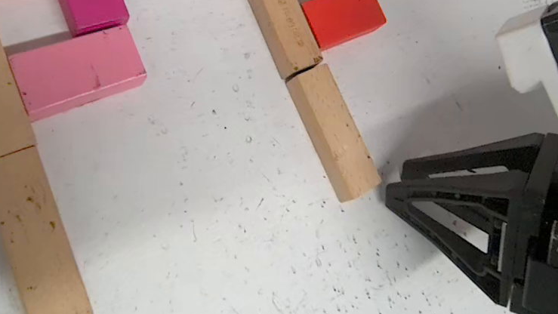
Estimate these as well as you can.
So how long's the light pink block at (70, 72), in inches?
2.3 inches
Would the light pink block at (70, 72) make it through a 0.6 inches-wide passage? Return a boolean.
False
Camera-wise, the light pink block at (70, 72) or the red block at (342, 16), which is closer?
The light pink block
